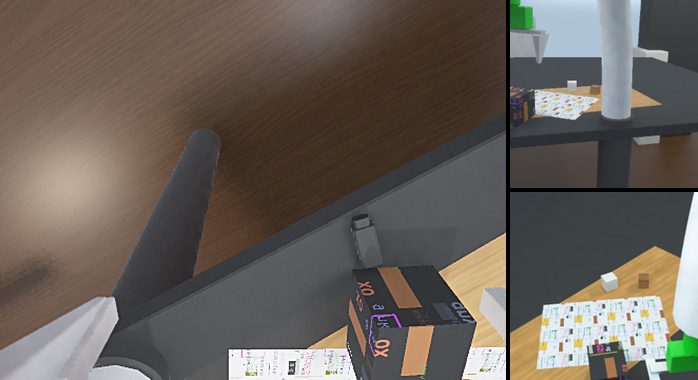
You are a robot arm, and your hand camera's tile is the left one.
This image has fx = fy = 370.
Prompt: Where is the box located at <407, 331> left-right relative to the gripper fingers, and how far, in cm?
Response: Roughly 9.2cm to the right for the box located at <407, 331>.

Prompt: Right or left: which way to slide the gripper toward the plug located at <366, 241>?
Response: Right, no doubt.

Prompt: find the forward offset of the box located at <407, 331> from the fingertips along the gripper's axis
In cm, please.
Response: 12.3cm more.

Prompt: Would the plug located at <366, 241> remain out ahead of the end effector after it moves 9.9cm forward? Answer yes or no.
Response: yes

